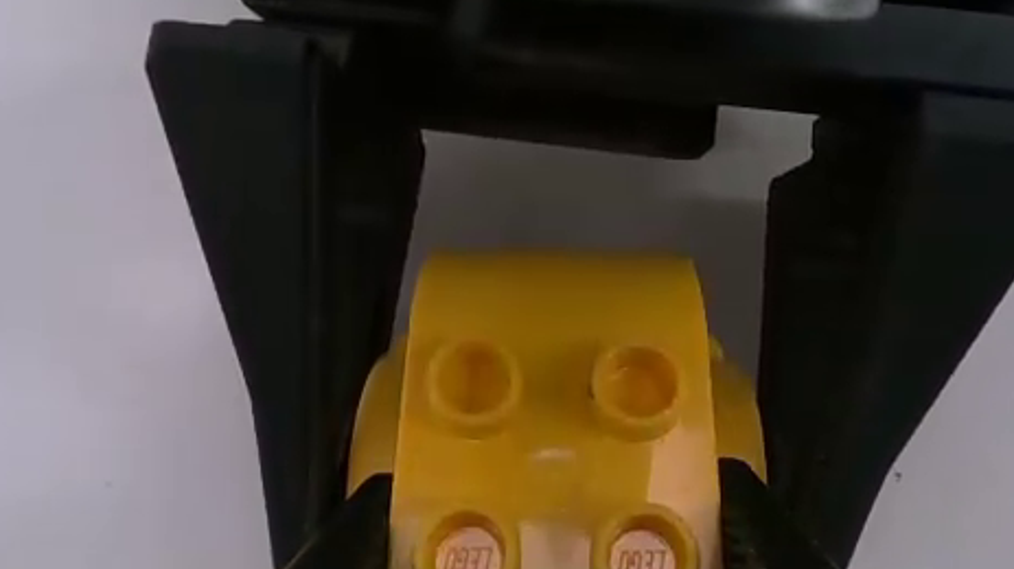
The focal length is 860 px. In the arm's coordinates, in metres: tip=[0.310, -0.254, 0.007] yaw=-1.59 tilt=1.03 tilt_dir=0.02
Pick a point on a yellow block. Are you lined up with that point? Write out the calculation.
Yellow block: at (555, 421)
Where the gripper would land if lowered straight down: (555, 517)
Gap right in the image ≈ 0.001 m
Gap up in the image ≈ 0.006 m
Image right, in the arm's axes = (cos(yaw), sin(yaw)) = (cos(-1.59), sin(-1.59)) = (-0.019, -1.000)
Image up, in the arm's axes = (-sin(yaw), cos(yaw)) = (1.000, -0.019)
Move = gap right × image right + gap up × image up = 0.001 × (-0.019, -1.000) + 0.006 × (1.000, -0.019) = (0.006, -0.001) m
New position = tip + move = (0.310, -0.254) + (0.006, -0.001) = (0.316, -0.255) m
Length of the move = √(0.006² + (-0.001)²) = 0.006 m
Lined up (within 0.02 m)? 0.006 < 0.02, so yes
